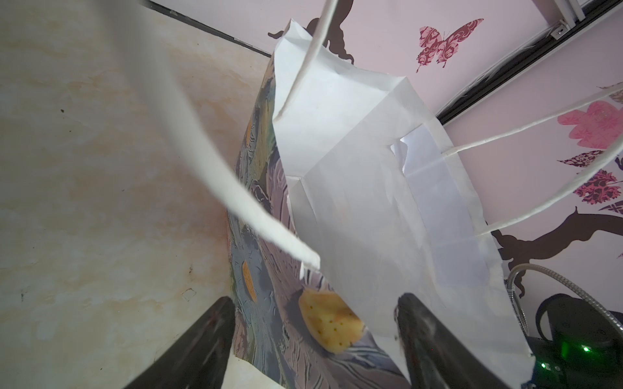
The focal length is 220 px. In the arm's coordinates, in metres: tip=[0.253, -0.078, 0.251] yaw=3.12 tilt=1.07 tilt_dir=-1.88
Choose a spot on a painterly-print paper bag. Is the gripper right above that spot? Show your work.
Painterly-print paper bag: at (349, 162)
Where the gripper would land: (313, 311)
Offset right in the picture ≈ 0.080 m
Offset up in the picture ≈ 0.143 m
Picture right, in the arm's axes = (cos(yaw), sin(yaw)) = (cos(3.12), sin(3.12)) = (-1.000, 0.022)
Picture up, in the arm's axes = (-sin(yaw), cos(yaw)) = (-0.022, -1.000)
Move = offset right × picture right + offset up × picture up = 0.080 × (-1.000, 0.022) + 0.143 × (-0.022, -1.000) = (-0.083, -0.141) m
Target = tip + move = (0.253, -0.078) + (-0.083, -0.141) = (0.170, -0.219) m
Length of the move = √((-0.083)² + (-0.141)²) = 0.164 m
Lined up (within 0.02 m)? 0.164 ≥ 0.02, so no
